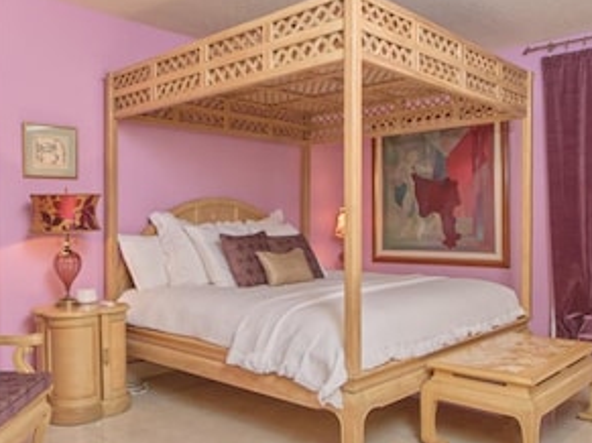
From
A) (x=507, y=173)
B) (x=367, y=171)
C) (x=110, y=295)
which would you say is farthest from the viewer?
(x=367, y=171)

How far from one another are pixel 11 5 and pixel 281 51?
1879 millimetres

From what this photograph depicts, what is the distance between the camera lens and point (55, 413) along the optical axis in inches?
123

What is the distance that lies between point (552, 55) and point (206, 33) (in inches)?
106

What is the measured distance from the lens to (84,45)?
3.81 m

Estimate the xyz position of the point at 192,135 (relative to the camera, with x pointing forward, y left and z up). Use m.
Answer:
(4.60, 0.86, 0.71)

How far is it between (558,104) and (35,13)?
3.75m

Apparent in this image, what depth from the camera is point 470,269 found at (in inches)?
194

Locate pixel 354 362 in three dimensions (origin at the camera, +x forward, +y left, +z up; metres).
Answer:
(2.54, -0.27, -0.64)

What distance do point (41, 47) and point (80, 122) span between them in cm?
52

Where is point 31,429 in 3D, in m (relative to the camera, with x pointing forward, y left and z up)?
(2.44, 1.17, -0.92)

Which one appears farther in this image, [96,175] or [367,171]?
[367,171]

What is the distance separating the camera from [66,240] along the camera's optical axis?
363cm

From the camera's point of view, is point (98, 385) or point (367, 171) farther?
point (367, 171)

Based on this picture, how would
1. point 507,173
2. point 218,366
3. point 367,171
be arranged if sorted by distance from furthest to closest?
1. point 367,171
2. point 507,173
3. point 218,366

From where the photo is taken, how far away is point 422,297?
10.6 feet

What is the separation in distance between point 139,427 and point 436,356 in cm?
170

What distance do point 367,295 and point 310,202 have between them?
8.00 feet

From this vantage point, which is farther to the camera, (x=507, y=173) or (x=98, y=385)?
(x=507, y=173)

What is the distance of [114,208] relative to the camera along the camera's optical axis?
12.8 ft

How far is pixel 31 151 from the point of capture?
3531mm

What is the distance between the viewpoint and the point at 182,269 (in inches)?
156

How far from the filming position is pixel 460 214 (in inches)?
195
